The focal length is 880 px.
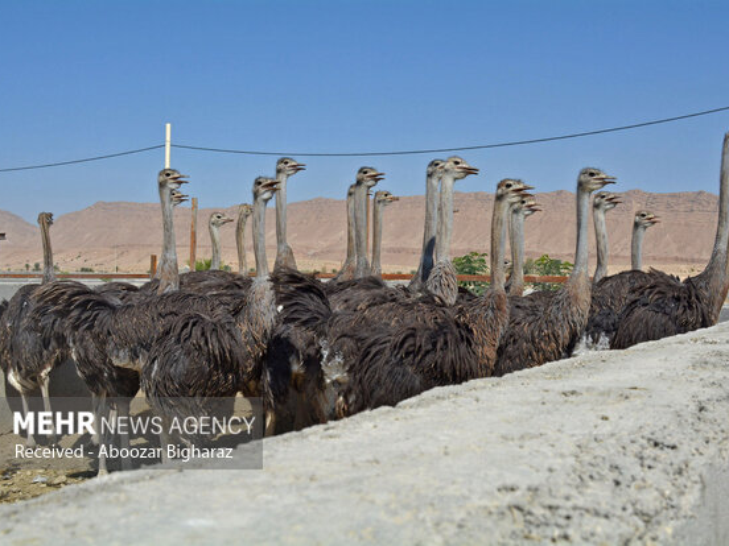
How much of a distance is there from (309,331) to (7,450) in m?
3.78

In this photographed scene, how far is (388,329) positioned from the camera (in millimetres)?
5459

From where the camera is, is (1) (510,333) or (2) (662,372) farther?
(1) (510,333)

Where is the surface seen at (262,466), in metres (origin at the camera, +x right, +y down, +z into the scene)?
(-0.30, 0.56, 2.54)

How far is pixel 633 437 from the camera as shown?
276 cm

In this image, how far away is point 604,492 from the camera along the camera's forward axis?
2271 millimetres

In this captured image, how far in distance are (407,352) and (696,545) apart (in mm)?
2927

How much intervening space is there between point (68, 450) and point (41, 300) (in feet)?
5.22

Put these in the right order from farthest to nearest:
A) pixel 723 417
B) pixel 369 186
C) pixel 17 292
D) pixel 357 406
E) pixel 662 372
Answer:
pixel 369 186 → pixel 17 292 → pixel 357 406 → pixel 662 372 → pixel 723 417

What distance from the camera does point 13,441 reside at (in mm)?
8565

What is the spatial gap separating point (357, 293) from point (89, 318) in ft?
7.31

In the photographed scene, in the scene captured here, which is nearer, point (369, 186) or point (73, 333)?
point (73, 333)

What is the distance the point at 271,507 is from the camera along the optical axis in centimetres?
214

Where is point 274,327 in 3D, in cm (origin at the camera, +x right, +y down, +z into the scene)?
(-63, 38, 615)

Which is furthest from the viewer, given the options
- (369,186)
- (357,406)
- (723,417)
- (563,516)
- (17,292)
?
(369,186)

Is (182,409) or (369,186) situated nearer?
(182,409)

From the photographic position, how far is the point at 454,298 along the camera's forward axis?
7.89 meters

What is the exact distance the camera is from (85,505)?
2158 mm

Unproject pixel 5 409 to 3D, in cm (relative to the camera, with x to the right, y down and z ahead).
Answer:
(-368, 140, 905)

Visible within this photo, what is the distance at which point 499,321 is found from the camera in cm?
649

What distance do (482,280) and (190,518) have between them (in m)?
10.9

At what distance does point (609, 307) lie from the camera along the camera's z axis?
819 cm

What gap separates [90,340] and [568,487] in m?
5.21
